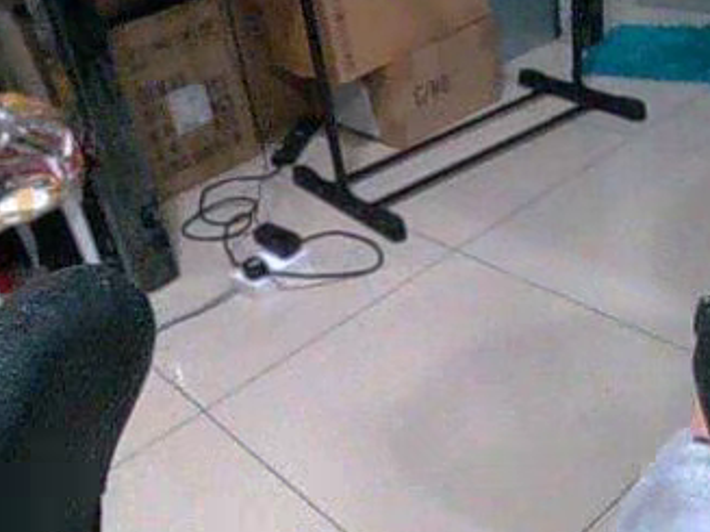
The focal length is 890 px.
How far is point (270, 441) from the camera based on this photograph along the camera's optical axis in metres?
1.241

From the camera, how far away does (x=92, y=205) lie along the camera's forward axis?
1582 millimetres

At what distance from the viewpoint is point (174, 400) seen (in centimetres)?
134.2

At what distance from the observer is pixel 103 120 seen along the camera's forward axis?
144.8 cm

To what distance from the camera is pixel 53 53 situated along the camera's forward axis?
1385 mm

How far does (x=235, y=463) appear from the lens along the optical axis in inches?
47.89

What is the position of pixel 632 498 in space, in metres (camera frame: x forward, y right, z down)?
(0.691, 0.218, 0.181)

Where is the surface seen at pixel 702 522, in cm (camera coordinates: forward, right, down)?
(60.5, 23.8, 17.5)

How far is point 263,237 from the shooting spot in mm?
1567

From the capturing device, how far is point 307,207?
1.757m

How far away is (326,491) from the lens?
3.777 feet

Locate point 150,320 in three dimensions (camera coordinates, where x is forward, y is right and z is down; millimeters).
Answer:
(102, -23, 6)
